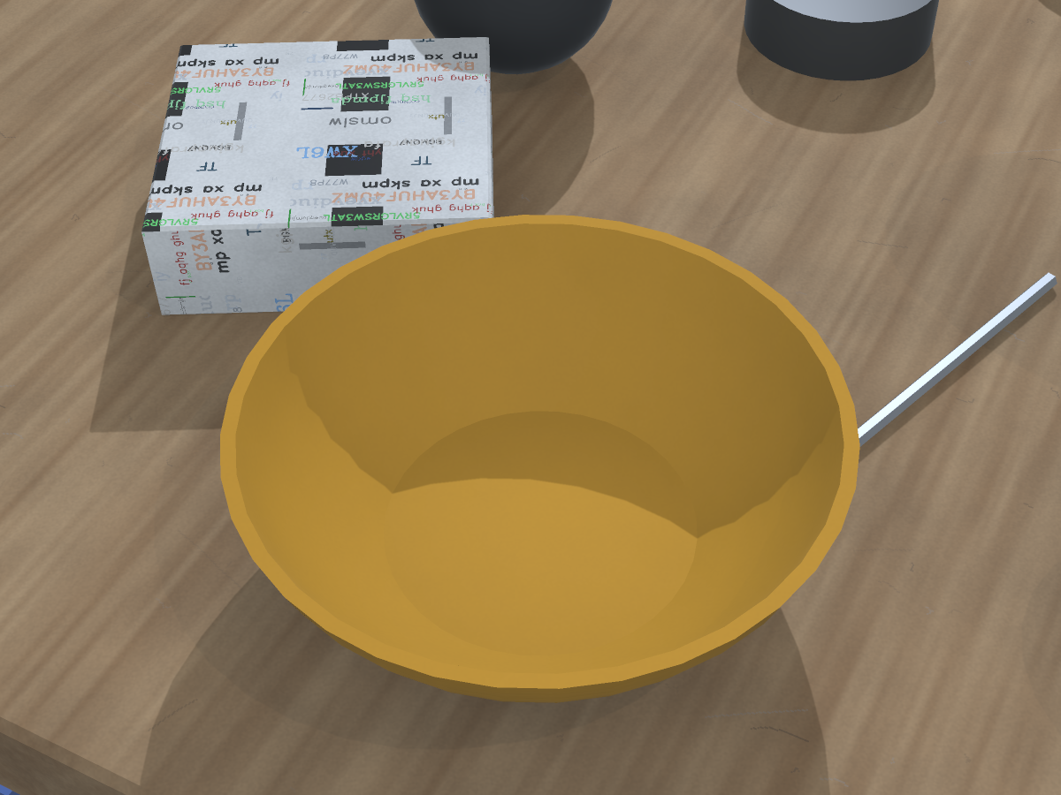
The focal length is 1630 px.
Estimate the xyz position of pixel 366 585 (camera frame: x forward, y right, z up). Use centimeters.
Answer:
(32.5, -3.3, -3.7)

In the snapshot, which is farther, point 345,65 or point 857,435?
point 345,65

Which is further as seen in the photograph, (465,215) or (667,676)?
(465,215)

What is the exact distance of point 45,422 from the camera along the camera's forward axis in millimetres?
368

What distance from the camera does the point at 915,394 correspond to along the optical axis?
14.43 inches

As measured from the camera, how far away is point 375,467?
0.348m

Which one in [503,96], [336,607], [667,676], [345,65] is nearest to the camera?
[667,676]

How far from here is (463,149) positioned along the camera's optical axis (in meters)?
0.390

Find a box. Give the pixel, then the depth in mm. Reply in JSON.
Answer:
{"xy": [310, 162], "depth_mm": 387}

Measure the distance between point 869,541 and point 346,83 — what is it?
6.83 inches

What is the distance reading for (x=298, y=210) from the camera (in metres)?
0.375

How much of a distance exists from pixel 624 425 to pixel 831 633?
0.066 m

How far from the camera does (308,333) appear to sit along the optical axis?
13.45 inches

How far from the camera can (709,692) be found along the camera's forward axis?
31.6 centimetres

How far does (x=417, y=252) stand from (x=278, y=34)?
0.148m

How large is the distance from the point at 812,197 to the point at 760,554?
131 millimetres

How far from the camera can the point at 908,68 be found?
1.500 ft

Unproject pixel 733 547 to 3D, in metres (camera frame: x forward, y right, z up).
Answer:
(0.329, 0.041, -0.030)
